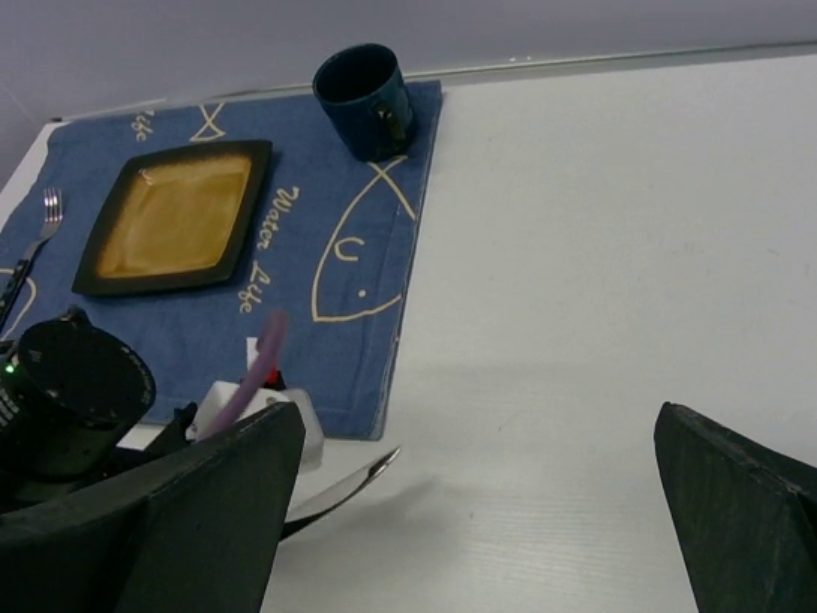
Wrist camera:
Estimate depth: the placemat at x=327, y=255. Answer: 57.3 cm
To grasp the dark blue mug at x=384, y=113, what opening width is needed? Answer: 8.1 cm
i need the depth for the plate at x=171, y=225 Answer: 64.3 cm
